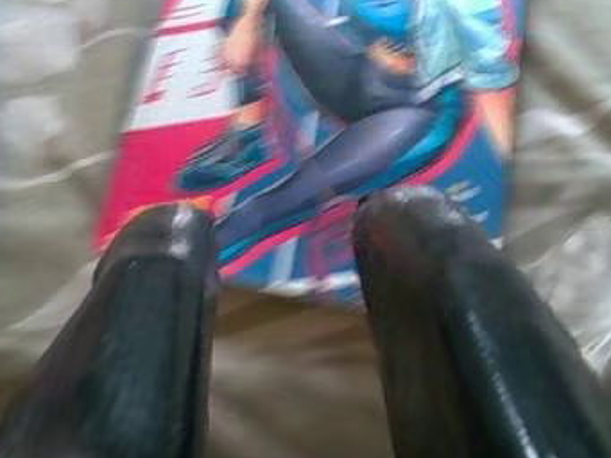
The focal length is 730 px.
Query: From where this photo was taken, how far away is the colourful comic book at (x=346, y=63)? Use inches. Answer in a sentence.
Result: The distance from the camera to the colourful comic book at (x=346, y=63) is 11.1 in.
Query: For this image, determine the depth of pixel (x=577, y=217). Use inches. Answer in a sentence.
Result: The distance from the camera to pixel (x=577, y=217) is 10.9 in.
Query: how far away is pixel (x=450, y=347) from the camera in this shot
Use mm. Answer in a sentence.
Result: Along the camera's viewing axis, pixel (x=450, y=347) is 67 mm out.
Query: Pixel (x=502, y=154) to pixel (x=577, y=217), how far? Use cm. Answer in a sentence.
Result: Between pixel (x=502, y=154) and pixel (x=577, y=217), the distance is 4.1 cm.
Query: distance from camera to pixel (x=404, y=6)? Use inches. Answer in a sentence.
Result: Looking through the camera, pixel (x=404, y=6) is about 11.3 in away.
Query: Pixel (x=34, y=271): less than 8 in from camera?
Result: no
